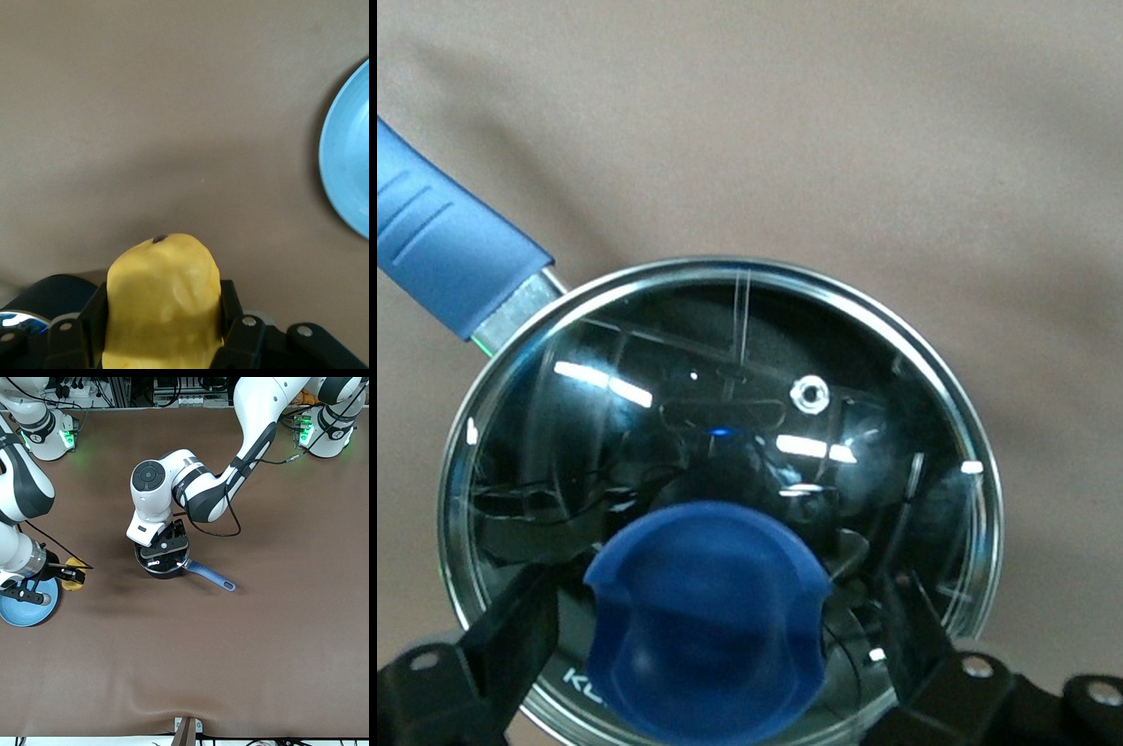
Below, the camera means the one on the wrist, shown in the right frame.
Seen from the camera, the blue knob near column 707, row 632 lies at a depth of 0.14 metres.
